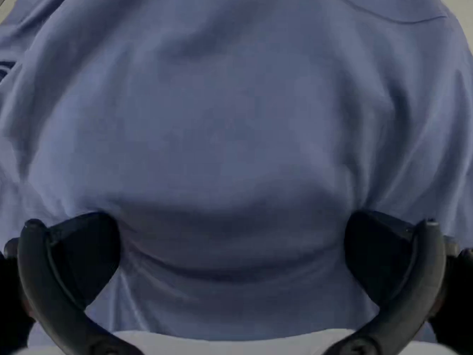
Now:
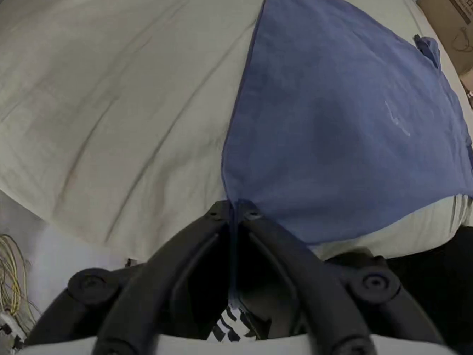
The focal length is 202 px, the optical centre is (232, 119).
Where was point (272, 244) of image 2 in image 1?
on the gripper
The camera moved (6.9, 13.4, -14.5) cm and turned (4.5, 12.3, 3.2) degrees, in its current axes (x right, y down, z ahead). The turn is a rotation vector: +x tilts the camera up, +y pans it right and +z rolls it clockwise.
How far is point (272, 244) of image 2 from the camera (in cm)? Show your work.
In image 1: it moves with the camera, so can't triangulate
Estimated depth ≈ 6.6 cm
